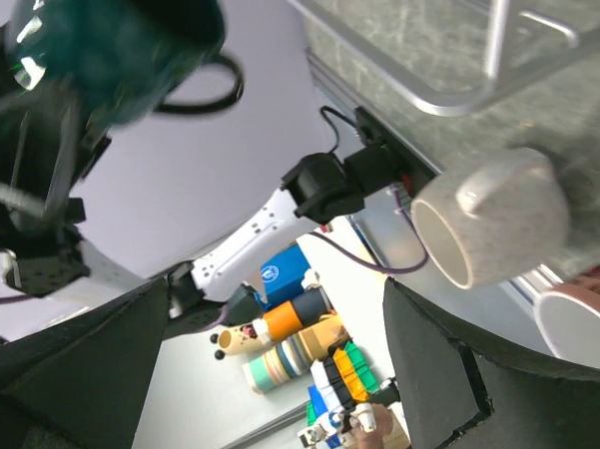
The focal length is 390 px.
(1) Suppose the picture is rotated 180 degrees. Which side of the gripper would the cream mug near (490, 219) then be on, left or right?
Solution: left
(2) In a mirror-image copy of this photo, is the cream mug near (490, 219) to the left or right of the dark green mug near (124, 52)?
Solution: left
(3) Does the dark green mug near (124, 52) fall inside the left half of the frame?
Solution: yes
